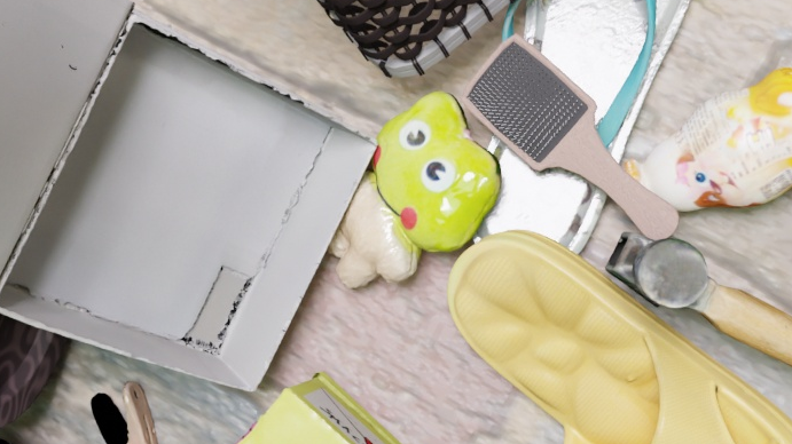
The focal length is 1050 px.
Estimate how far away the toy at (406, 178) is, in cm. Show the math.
Edges: (336, 269), (498, 163)
Physical size across the line of sight ≈ 10.9 cm
Apparent size = √((498 − 336)² + (269 − 163)²) = 194 px
Depth = focal length × physical size ÷ apparent size = 1050 × 10.9 ÷ 194 = 59.0 cm
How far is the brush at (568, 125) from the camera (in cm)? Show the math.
Edges: (484, 65), (673, 233)
Physical size across the line of sight ≈ 13.4 cm
Apparent size = √((673 − 484)² + (233 − 65)²) = 253 px
Depth = focal length × physical size ÷ apparent size = 1050 × 13.4 ÷ 253 = 55.6 cm
